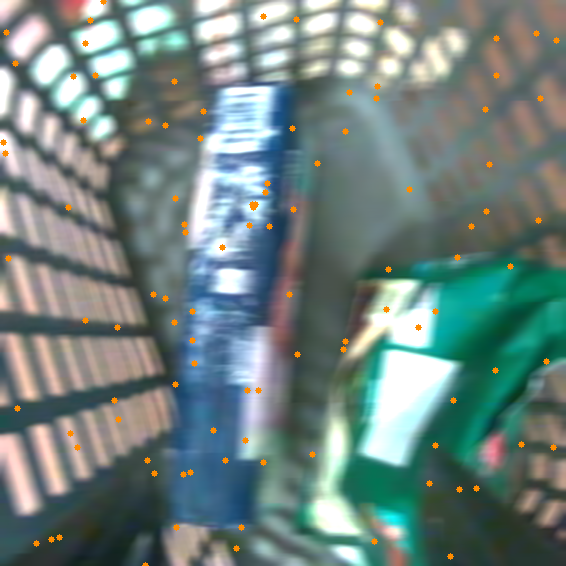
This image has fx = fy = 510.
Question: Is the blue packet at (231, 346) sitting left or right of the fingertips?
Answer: left

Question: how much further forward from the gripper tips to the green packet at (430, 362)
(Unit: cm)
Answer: 15.8

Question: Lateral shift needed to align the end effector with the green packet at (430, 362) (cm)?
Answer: 7.0 to the right

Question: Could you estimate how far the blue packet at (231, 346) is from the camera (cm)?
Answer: 28.2

